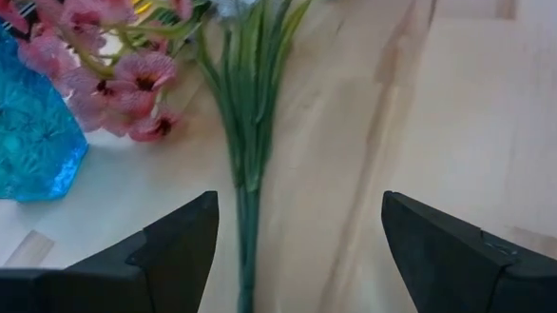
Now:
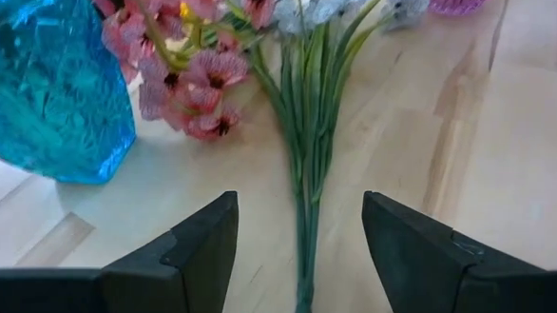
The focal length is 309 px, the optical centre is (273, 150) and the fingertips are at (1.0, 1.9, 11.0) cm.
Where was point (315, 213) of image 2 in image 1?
[254, 201]
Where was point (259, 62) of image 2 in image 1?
[202, 50]
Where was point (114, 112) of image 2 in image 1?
[54, 128]
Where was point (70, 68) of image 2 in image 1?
out of view
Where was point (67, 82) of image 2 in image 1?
out of view
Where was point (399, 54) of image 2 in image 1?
[341, 21]
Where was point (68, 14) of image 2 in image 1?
out of view
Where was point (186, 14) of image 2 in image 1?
[103, 19]
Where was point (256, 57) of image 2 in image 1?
[198, 46]
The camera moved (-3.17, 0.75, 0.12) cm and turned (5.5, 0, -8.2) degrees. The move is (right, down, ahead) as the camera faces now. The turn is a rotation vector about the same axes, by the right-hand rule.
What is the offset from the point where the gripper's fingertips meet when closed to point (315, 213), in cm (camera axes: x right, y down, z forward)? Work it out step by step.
Same point in image 1: (254, 201)
Lens distortion: small
Without the rotation = (254, 201) rotated by (-5.5, 0, 8.2) degrees = (244, 229)
Shift in x = 244 - 315 = -71 px
Pixels from centre = 244 - 273 = -29 px
Depth = (focal length * move right - pixels from centre * move ahead) / shift = (309 * (-3.17) - (-29) * 0.12) / (-71) = (-979.53 - (-3.48)) / (-71) = -976.05 / (-71) = 13.7 cm
Right of the camera = (x - centre x) * depth / focal length = (315 - 273) * 13.7 / 309 = 1.9 cm
Down from the camera = (y - centre y) * depth / focal length = (213 - 150) * 13.7 / 309 = 2.8 cm
From the fingertips = (right, down, depth) - fingertips = (1.9, 2.8, 13.7) - (1.0, 1.9, 11.0) = (0.9, 0.9, 2.7) cm
Would the fingertips close on that exact spot? no
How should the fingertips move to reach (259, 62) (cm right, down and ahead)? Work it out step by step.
Same point in image 1: (202, 50)
Lens distortion: small
Without the rotation = (202, 50) rotated by (-5.5, 0, 8.2) degrees = (216, 73)
Shift in x = 216 - 259 = -43 px
Pixels from centre = 216 - 273 = -57 px
Depth = (focal length * move right - pixels from centre * move ahead) / shift = (309 * (-3.17) - (-57) * 0.12) / (-43) = (-979.53 - (-6.84)) / (-43) = -972.69 / (-43) = 22.6 cm
Right of the camera = (x - centre x) * depth / focal length = (259 - 273) * 22.6 / 309 = -1.0 cm
Down from the camera = (y - centre y) * depth / focal length = (62 - 150) * 22.6 / 309 = -6.4 cm
From the fingertips = (right, down, depth) - fingertips = (-1.0, -6.4, 22.6) - (1.0, 1.9, 11.0) = (-2.0, -8.3, 11.6) cm
Would the fingertips close on that exact spot? no
